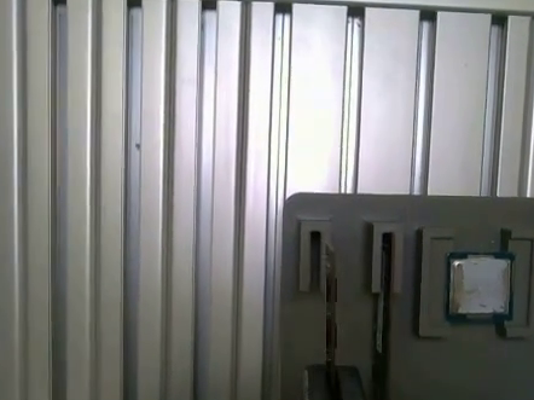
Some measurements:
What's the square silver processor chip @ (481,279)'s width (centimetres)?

3.2 cm

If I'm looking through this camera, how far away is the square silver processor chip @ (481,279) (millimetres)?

247 mm

